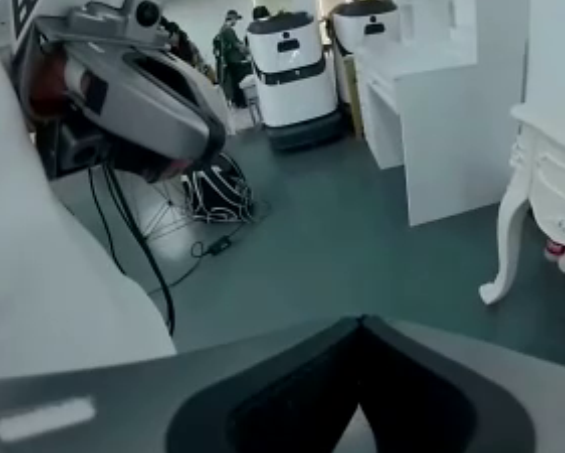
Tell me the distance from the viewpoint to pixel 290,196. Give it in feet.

approx. 6.4 feet

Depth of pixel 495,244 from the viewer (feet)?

approx. 3.8 feet

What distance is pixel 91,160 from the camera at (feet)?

approx. 0.7 feet

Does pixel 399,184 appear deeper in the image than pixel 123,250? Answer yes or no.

no

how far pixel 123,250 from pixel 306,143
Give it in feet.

approx. 5.0 feet

